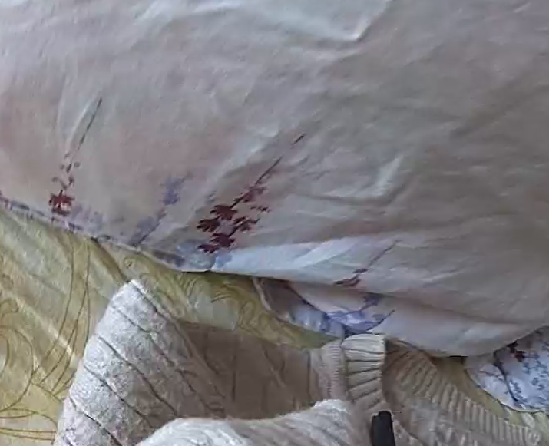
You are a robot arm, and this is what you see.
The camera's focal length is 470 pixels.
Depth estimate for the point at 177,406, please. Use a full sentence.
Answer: In this image, the depth of the point at 177,406 is roughly 15.0 cm.
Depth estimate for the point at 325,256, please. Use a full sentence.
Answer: In this image, the depth of the point at 325,256 is roughly 18.5 cm.
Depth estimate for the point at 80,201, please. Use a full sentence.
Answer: In this image, the depth of the point at 80,201 is roughly 17.0 cm.
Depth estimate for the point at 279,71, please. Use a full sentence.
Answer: In this image, the depth of the point at 279,71 is roughly 12.4 cm.
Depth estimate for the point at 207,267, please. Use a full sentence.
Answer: In this image, the depth of the point at 207,267 is roughly 21.2 cm.
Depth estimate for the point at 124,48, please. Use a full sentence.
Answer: In this image, the depth of the point at 124,48 is roughly 11.9 cm.
